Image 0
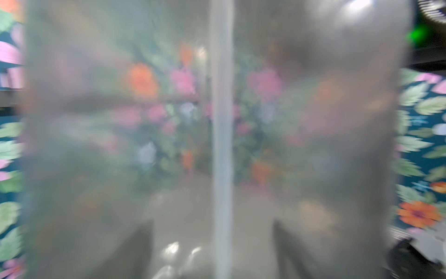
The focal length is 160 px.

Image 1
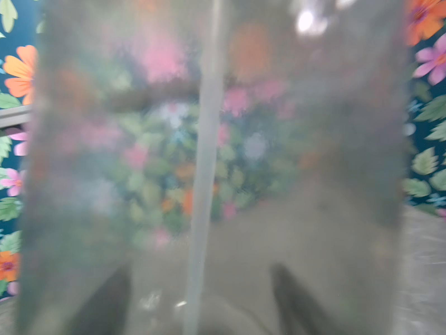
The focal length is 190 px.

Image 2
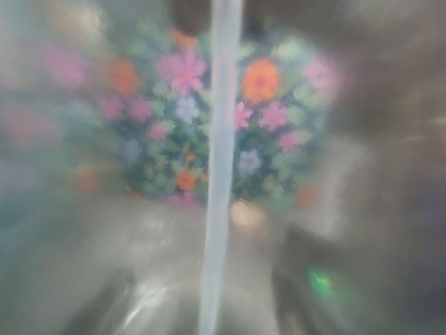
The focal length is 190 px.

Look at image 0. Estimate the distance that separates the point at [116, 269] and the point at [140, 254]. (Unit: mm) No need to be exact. 10 mm.
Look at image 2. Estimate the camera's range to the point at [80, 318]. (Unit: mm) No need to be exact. 59 mm.
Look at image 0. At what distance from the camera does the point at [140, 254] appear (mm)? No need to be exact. 70 mm.
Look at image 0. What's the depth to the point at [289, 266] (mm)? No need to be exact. 65 mm.
